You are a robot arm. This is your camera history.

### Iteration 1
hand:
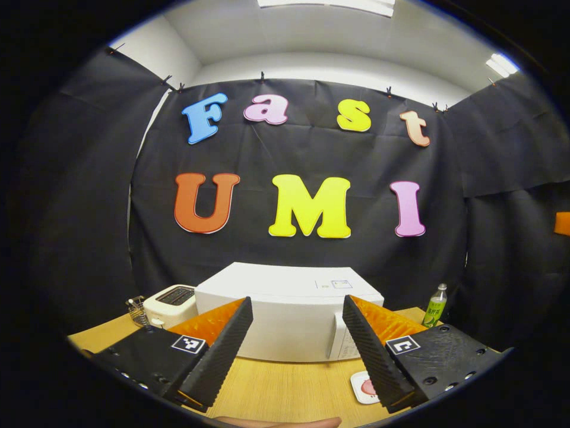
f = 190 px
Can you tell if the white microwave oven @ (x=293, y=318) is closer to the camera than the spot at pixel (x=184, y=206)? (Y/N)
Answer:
Y

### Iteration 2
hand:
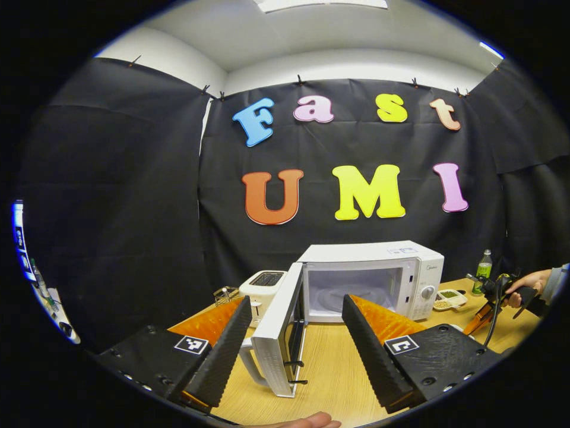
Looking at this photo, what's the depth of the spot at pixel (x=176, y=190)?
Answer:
approx. 851 mm
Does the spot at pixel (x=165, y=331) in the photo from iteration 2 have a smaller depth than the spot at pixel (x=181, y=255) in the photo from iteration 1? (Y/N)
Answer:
Y
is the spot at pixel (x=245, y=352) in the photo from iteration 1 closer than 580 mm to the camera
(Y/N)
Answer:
Y

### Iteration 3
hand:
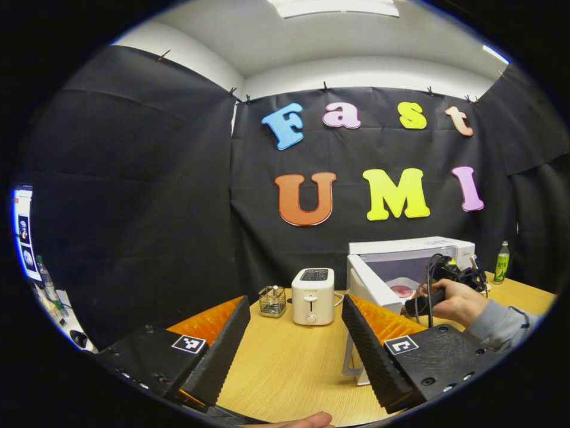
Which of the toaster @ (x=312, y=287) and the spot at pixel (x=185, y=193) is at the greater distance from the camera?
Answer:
the spot at pixel (x=185, y=193)
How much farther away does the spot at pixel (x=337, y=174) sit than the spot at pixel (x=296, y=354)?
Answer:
approx. 598 mm
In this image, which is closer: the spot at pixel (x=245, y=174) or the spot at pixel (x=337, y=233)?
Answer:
the spot at pixel (x=337, y=233)
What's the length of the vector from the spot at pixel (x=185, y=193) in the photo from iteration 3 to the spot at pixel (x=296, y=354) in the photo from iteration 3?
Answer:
approx. 819 mm
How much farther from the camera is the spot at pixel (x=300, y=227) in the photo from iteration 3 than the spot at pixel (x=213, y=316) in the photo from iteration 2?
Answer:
824 mm
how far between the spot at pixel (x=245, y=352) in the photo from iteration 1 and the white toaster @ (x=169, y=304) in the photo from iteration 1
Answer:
approx. 226 mm
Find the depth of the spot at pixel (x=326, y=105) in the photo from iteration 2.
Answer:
approx. 890 mm
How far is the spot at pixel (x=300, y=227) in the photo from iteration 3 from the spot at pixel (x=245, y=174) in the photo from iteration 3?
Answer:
approx. 455 mm
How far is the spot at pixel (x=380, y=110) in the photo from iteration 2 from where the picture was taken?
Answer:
approx. 805 mm
